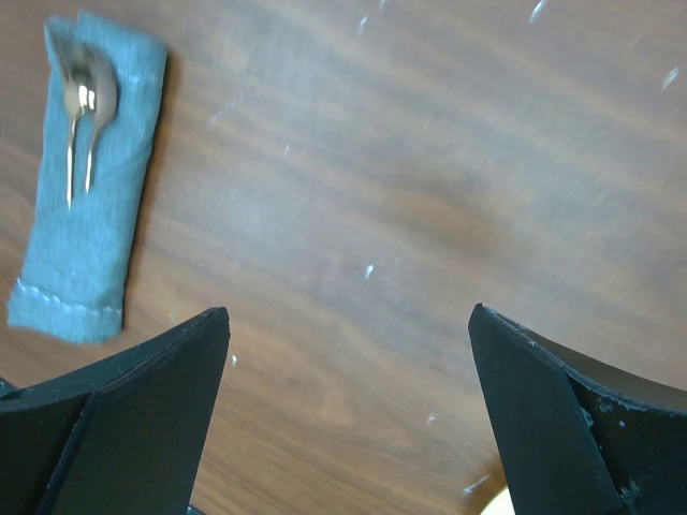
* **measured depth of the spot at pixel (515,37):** 0.26 meters
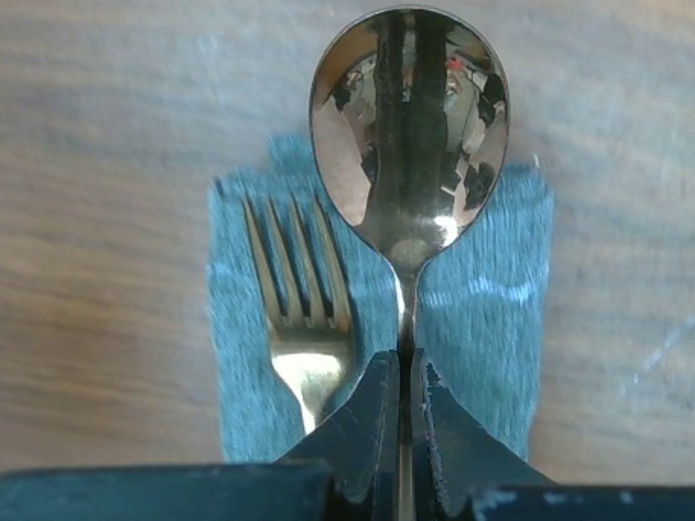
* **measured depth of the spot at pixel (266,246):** 0.15 meters
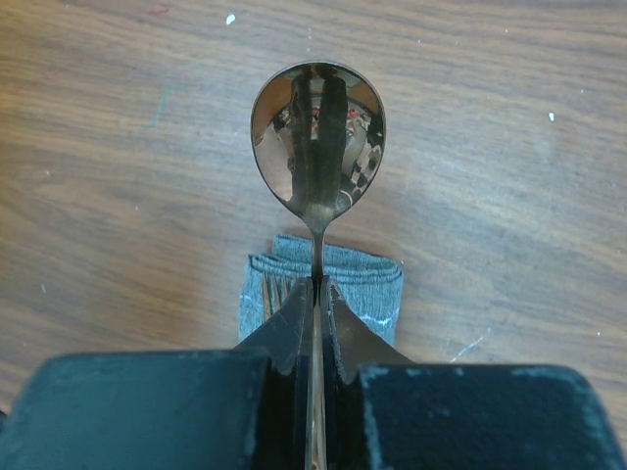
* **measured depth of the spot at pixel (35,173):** 0.25 meters
